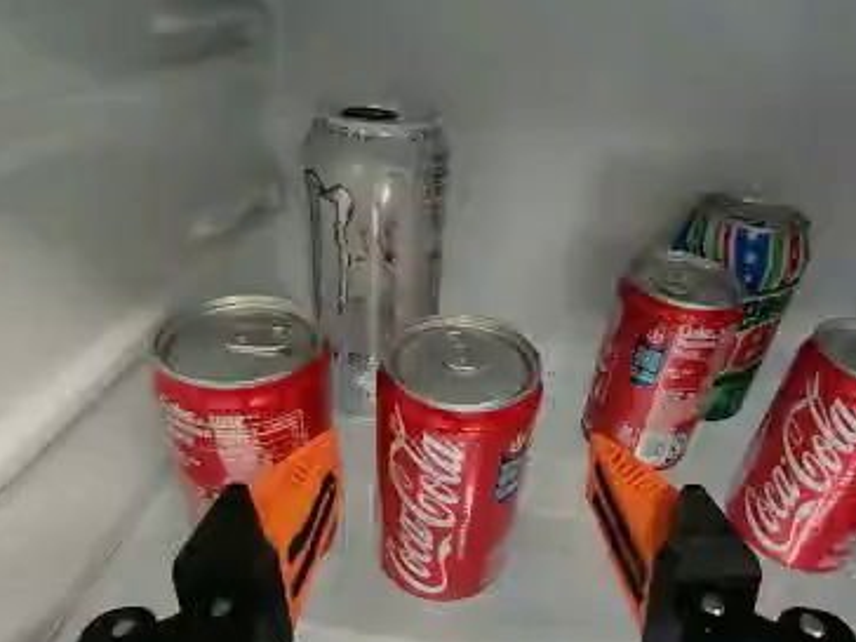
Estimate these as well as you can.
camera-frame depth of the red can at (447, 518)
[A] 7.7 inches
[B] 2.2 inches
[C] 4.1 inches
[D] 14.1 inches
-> [A] 7.7 inches
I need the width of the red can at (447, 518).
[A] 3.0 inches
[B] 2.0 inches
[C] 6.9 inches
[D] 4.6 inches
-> [B] 2.0 inches
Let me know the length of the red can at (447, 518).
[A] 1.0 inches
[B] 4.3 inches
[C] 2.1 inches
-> [B] 4.3 inches
